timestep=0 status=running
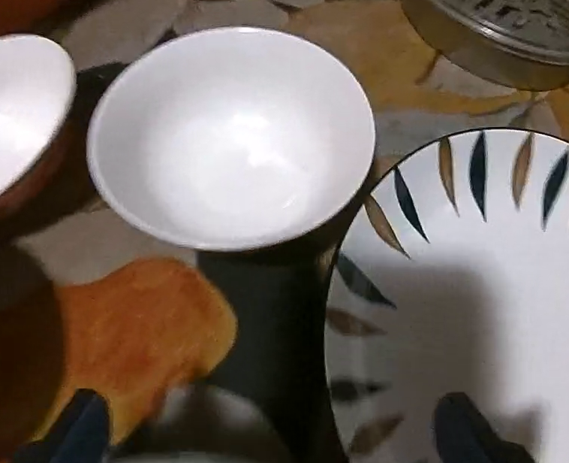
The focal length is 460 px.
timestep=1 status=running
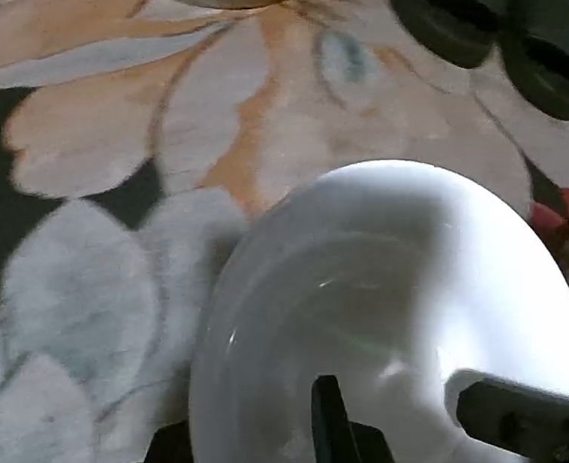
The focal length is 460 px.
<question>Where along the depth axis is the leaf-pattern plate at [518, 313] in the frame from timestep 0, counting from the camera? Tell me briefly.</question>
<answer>The depth is 18.4cm.</answer>
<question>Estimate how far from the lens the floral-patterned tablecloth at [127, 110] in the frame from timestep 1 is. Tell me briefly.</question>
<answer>Estimated at 24.8cm.</answer>
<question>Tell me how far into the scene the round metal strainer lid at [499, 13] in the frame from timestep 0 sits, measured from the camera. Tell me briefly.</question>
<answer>22.4cm from the camera.</answer>
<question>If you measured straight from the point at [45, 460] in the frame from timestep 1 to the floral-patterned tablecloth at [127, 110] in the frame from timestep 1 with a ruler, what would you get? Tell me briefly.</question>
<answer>Straight line: 19.1cm.</answer>
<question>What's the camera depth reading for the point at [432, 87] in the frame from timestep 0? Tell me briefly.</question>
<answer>Somewhere near 24.2cm.</answer>
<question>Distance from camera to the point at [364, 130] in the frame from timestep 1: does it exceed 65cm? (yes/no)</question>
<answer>no</answer>
